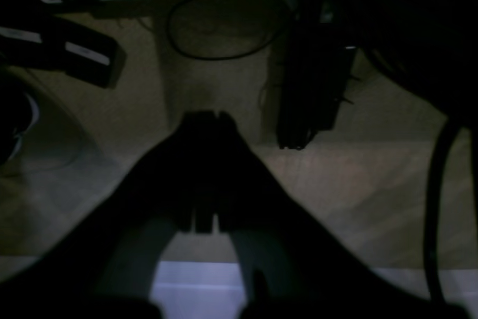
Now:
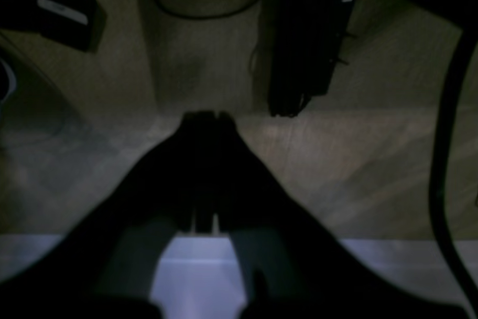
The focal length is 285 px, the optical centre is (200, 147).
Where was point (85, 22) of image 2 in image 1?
[106, 63]
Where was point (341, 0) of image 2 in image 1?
[345, 47]
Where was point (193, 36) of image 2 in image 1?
[206, 75]
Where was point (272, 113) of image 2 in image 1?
[281, 145]
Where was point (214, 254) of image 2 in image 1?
[222, 280]
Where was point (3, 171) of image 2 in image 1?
[19, 195]
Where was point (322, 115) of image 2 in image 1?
[328, 146]
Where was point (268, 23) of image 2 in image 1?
[276, 63]
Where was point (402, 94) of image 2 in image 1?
[406, 128]
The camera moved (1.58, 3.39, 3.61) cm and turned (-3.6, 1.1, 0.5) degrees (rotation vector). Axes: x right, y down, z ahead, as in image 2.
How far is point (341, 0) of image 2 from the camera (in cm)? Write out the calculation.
In image 1: (345, 47)
Lens distortion: small
With the camera's turn undone = (345, 47) rotated by (3.6, -1.1, -0.5) degrees = (341, 26)
Parallax in y = 26 - 0 = 26 px
Pixels from centre = 26 - 147 = -121 px
Depth = (focal length * move down - pixels from centre * move ahead) / parallax = (285 * 3.39 - (-121) * 3.61) / 26 = (966.15 - (-436.81)) / 26 = 1402.96 / 26 = 54.0 cm
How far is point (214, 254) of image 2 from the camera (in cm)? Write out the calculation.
In image 1: (222, 280)
Lens distortion: small
With the camera's turn undone = (222, 280) rotated by (3.6, -1.1, -0.5) degrees = (217, 258)
Parallax in y = 258 - 254 = 4 px, too small to triangulate
Depth ≈ 127.6 cm
